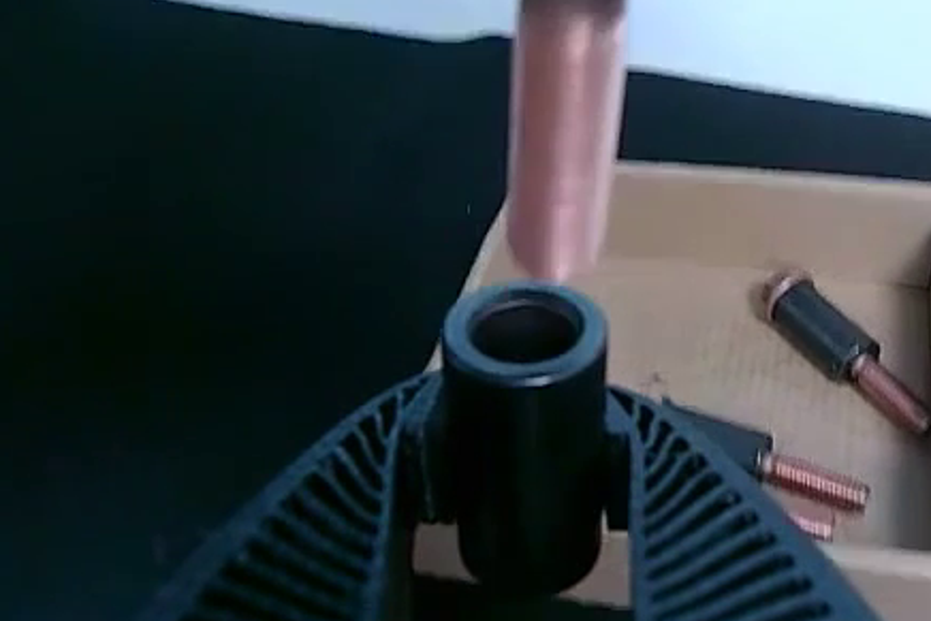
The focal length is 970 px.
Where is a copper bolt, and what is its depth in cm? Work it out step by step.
Location: (789, 474)
Opposite edges: (756, 462), (866, 499)
Apparent size = sqrt((866 - 756)^2 + (499 - 462)^2) = 116 px
Real size ≈ 3.2 cm
Distance from the camera = focal length * real size / apparent size = 970 * 3.2 / 116 = 26.8 cm
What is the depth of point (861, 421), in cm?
30.5
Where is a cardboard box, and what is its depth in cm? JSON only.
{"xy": [699, 235], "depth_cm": 36.0}
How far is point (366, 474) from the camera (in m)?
0.11
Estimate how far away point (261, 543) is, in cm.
9.5
